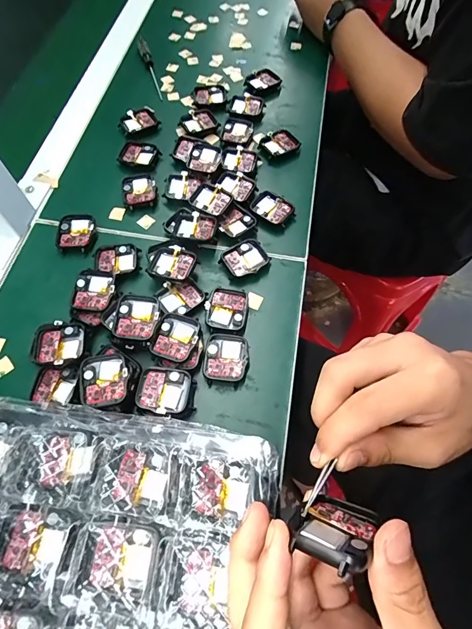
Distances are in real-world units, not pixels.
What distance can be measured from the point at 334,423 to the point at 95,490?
15.9 cm

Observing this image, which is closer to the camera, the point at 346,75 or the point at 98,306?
the point at 98,306

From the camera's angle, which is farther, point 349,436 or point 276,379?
point 276,379

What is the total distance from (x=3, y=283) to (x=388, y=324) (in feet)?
2.518

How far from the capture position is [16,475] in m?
0.240

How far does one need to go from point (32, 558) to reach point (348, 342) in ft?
2.775

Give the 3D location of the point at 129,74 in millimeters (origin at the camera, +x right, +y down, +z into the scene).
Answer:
(-146, -331, 508)

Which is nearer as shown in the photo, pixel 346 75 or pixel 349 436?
pixel 349 436

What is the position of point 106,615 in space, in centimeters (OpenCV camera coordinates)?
(-7.4, 17.1, 20.9)

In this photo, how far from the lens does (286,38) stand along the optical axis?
1.864 ft

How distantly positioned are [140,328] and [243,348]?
3.64 inches

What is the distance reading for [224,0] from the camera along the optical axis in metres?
0.608

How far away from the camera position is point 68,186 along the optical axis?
0.432m

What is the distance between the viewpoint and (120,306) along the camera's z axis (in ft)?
1.077

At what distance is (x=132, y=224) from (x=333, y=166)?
1.249ft

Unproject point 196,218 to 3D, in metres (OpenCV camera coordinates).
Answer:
(-0.042, -0.101, 0.389)

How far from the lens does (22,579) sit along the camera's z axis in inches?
8.59

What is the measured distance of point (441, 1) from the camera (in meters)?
0.382

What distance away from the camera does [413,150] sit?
44.6 cm

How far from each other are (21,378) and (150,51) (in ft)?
1.577

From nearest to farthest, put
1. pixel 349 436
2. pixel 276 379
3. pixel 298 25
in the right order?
pixel 349 436
pixel 276 379
pixel 298 25

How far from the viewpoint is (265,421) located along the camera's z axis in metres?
0.314

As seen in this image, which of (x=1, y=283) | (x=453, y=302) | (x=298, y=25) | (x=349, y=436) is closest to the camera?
(x=349, y=436)
